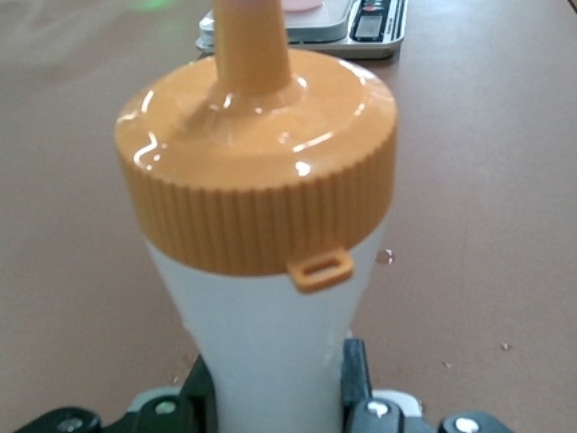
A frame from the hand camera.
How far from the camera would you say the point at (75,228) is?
13.2 inches

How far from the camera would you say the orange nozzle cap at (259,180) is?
2.9 inches

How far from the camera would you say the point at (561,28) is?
19.0 inches

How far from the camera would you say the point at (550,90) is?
15.5 inches

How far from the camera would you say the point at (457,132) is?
14.4 inches

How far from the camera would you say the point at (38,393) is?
9.7 inches

